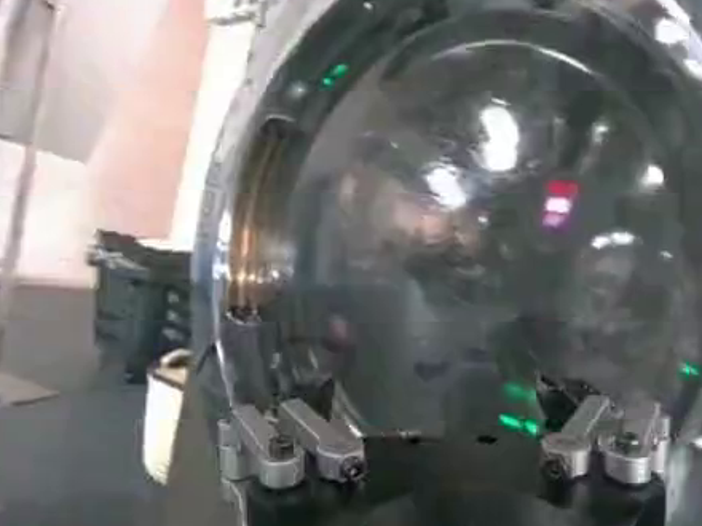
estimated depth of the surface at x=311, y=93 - 480 mm
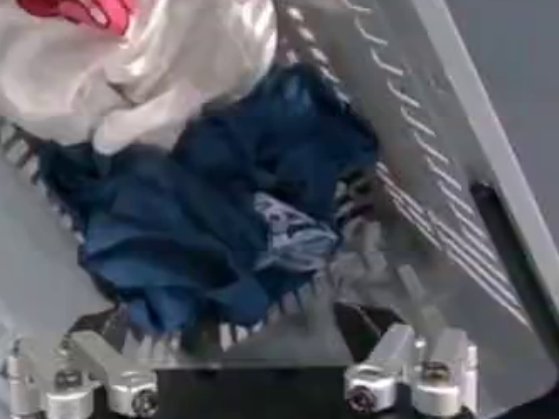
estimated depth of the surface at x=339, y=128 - 508 mm
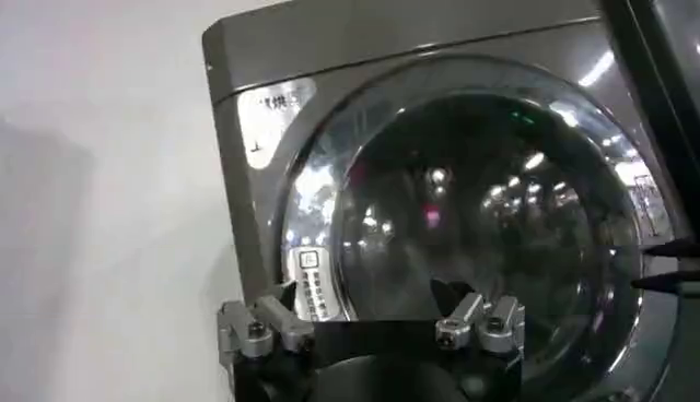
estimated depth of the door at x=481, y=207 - 568 mm
